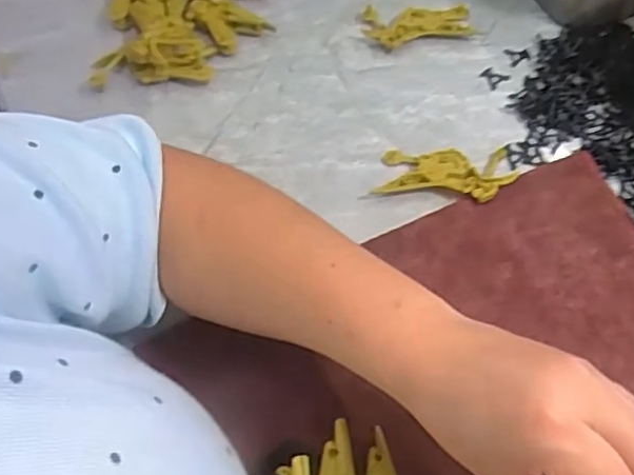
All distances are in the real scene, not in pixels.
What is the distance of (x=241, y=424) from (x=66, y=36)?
41.6 centimetres

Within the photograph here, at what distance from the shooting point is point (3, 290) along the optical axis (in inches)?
10.95

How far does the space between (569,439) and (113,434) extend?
0.588 ft

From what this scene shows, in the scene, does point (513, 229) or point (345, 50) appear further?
point (345, 50)

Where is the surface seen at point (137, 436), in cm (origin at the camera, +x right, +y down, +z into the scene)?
(-7.1, 8.1, 28.6)

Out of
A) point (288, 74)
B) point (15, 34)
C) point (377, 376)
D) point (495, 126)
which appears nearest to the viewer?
point (377, 376)

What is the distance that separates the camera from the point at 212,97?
0.545 m

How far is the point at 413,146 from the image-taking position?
488 millimetres

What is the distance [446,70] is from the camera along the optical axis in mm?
527

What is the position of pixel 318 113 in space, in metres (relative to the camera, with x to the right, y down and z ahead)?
(0.003, -0.103, 0.521)

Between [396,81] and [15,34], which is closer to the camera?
[396,81]

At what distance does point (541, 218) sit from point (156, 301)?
10.22 inches

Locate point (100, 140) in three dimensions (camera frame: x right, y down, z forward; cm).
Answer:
(-11.0, -5.2, 35.3)

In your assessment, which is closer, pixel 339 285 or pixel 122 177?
pixel 339 285

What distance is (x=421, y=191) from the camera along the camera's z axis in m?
0.462

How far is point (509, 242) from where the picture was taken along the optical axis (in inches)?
16.79

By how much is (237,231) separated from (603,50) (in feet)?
1.212

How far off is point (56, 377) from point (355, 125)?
31.2 centimetres

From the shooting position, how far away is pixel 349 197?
47.2cm

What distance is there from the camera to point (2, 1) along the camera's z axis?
0.659 metres

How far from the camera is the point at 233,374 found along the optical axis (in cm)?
41.1

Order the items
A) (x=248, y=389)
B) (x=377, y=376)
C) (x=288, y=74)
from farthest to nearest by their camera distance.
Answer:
(x=288, y=74), (x=248, y=389), (x=377, y=376)

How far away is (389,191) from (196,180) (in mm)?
153
